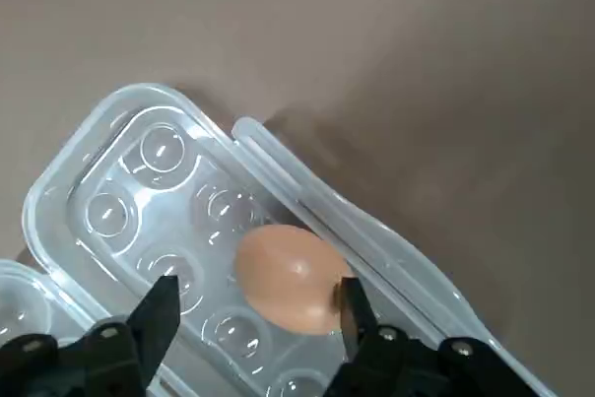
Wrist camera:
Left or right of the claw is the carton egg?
Right.
